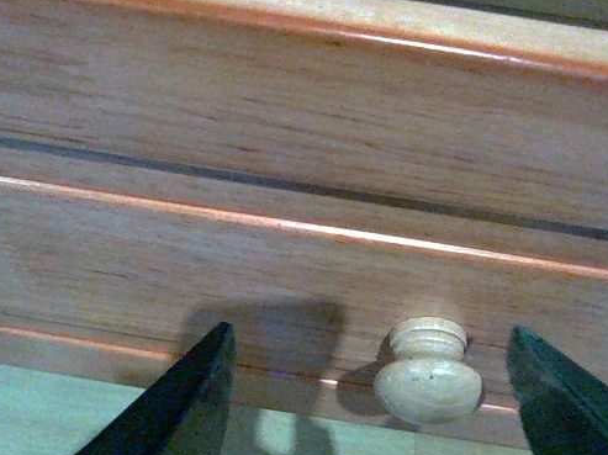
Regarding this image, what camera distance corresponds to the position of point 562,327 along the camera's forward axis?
0.335ft

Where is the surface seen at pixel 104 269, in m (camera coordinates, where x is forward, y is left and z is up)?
(0.117, 0.047, -0.010)

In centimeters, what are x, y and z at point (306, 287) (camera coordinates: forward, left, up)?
(10.8, -0.1, -1.3)

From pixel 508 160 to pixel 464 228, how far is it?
17mm

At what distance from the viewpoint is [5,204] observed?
0.106m

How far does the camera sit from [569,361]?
0.272 feet

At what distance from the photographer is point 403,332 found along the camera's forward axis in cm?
10.7

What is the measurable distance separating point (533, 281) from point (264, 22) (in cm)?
6.9

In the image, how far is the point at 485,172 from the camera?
0.077 metres

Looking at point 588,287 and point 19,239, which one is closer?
point 588,287

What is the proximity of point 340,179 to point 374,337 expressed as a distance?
0.050m

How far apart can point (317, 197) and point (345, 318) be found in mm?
38

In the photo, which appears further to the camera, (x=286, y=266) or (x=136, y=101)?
(x=286, y=266)

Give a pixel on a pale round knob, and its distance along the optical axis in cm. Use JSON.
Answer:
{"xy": [427, 371], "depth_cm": 10.1}

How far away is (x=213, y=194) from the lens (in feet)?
0.302

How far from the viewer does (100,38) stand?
0.234 ft

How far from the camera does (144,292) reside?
122 millimetres

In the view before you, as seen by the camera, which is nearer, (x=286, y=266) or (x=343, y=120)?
(x=343, y=120)
